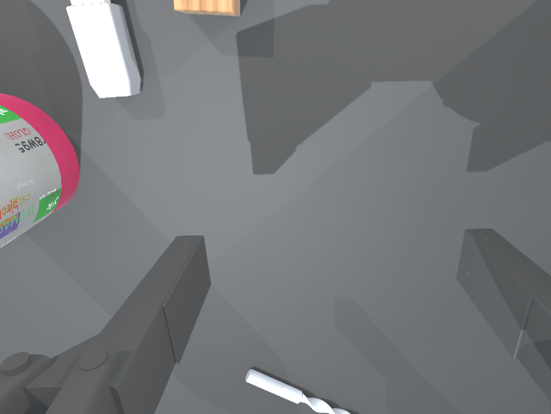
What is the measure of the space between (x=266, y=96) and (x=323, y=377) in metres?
0.195

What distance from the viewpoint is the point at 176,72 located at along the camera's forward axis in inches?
6.51

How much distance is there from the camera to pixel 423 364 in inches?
9.12

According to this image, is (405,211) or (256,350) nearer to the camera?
(405,211)

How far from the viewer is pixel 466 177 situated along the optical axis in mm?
173

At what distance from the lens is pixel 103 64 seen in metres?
0.155

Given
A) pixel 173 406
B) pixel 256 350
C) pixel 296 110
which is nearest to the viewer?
pixel 296 110

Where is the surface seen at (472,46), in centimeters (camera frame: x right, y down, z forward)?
(8.8, -7.2, 14.8)

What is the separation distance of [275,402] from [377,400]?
0.250ft

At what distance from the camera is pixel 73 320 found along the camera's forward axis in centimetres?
23.9

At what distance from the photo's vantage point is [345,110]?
16.5 centimetres

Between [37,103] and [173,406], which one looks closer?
[37,103]

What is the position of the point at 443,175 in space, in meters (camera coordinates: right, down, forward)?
(0.088, -0.017, 0.174)

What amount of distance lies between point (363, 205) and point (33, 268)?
0.667 ft

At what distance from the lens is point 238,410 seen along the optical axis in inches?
10.51

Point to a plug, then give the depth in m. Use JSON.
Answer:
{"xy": [105, 47], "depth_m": 0.152}

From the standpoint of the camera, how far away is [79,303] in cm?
23.2

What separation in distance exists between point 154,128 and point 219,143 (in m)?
0.033
